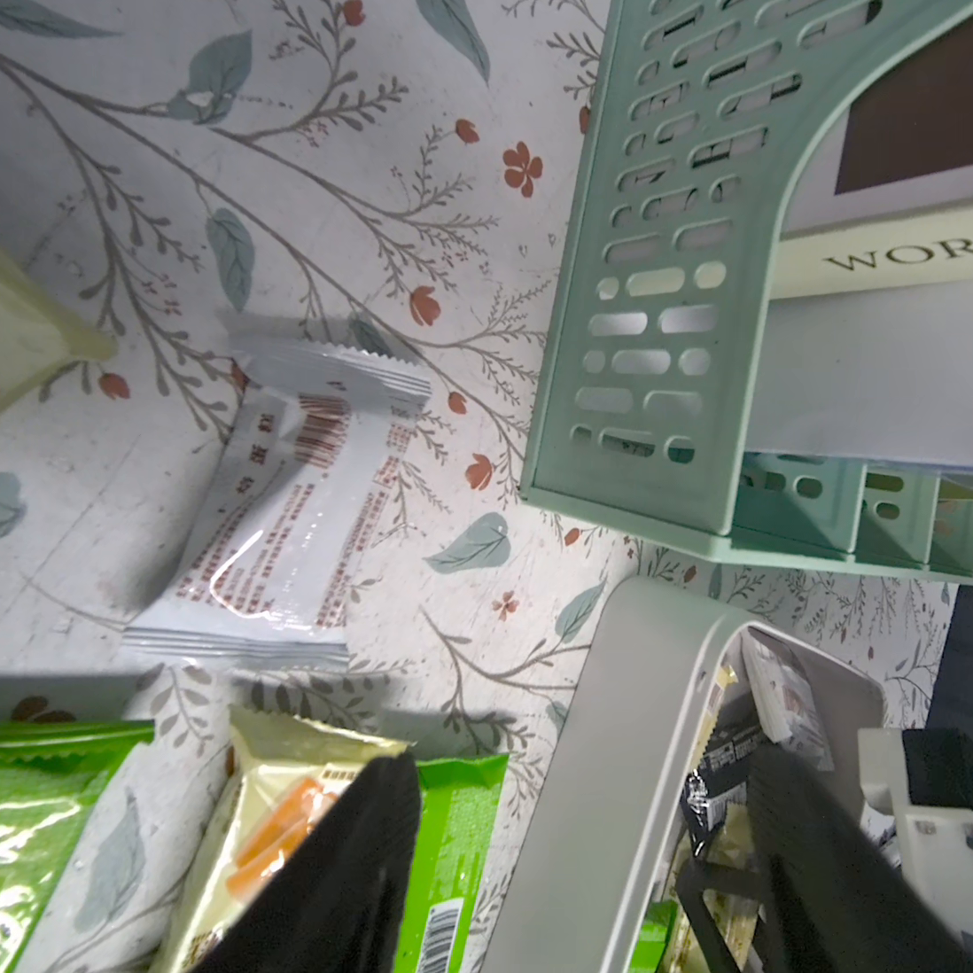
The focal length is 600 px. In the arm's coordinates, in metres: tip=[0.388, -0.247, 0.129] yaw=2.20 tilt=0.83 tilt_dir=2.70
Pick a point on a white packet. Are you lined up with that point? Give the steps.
White packet: at (331, 404)
Going straight down, the gripper lands at: (337, 616)
Gap right in the picture ≈ -0.001 m
Gap up in the picture ≈ 0.054 m
Picture right, in the arm's axes = (cos(yaw), sin(yaw)) = (cos(2.20), sin(2.20)) = (-0.589, 0.808)
Picture up, in the arm's axes = (-sin(yaw), cos(yaw)) = (-0.808, -0.589)
Move = gap right × picture right + gap up × picture up = -0.001 × (-0.589, 0.808) + 0.054 × (-0.808, -0.589) = (-0.043, -0.033) m
Target = tip + move = (0.388, -0.247) + (-0.043, -0.033) = (0.345, -0.280) m
Length of the move = √((-0.043)² + (-0.033)²) = 0.054 m
Lined up (within 0.02 m)? 0.054 ≥ 0.02, so no
